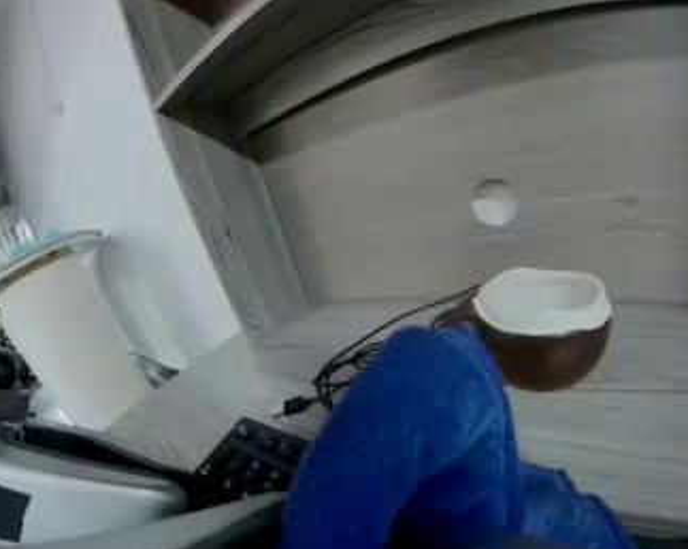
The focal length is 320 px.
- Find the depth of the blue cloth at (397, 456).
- around 0.069 metres
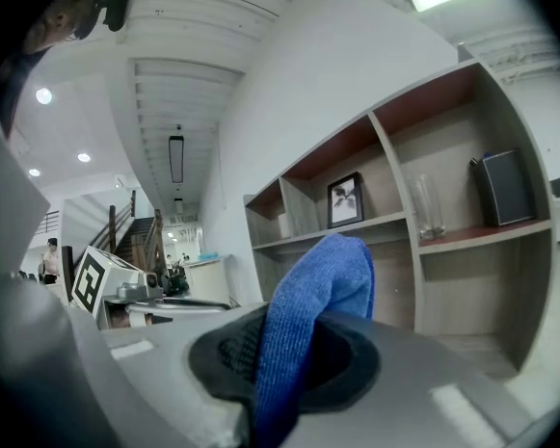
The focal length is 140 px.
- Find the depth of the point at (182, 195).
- around 3.498 metres
